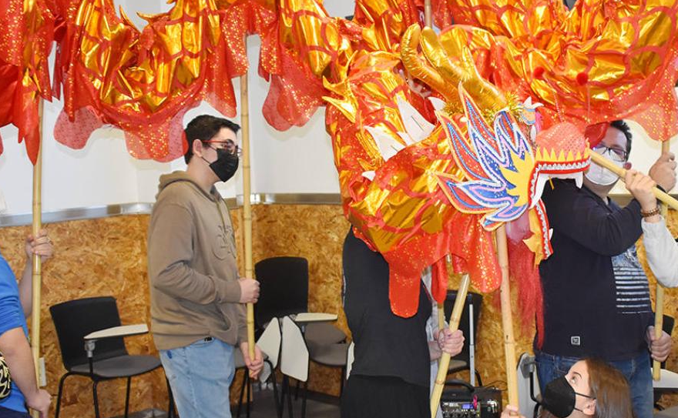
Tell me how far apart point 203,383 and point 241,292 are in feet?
1.47

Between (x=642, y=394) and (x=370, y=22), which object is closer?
(x=370, y=22)

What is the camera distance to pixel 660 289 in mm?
2963

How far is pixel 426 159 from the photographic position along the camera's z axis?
6.37ft

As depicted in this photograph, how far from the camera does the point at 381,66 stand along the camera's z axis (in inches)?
84.5

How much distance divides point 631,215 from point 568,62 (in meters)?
0.78

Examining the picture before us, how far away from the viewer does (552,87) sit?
1.95 meters

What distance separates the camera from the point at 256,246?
6269 mm

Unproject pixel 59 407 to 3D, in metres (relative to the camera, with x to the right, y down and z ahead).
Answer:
(-1.54, 1.10, 5.29)

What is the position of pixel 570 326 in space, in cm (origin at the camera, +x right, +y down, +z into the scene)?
(68, 34, 273)

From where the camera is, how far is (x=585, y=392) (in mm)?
2406

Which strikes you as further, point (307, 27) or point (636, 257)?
point (636, 257)

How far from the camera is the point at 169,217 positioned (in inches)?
136

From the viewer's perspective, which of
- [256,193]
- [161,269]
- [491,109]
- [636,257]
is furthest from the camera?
[256,193]

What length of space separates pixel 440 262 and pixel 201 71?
78 centimetres

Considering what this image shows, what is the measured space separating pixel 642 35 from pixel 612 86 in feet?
0.39

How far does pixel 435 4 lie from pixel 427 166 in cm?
49

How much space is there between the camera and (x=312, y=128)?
5.95 metres

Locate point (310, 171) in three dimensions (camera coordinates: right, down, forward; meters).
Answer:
(-0.18, -0.24, 5.95)

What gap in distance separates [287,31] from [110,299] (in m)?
3.45

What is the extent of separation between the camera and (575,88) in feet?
6.31

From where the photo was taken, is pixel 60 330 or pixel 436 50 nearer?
pixel 436 50

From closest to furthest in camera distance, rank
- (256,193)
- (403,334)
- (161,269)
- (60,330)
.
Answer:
1. (403,334)
2. (161,269)
3. (60,330)
4. (256,193)
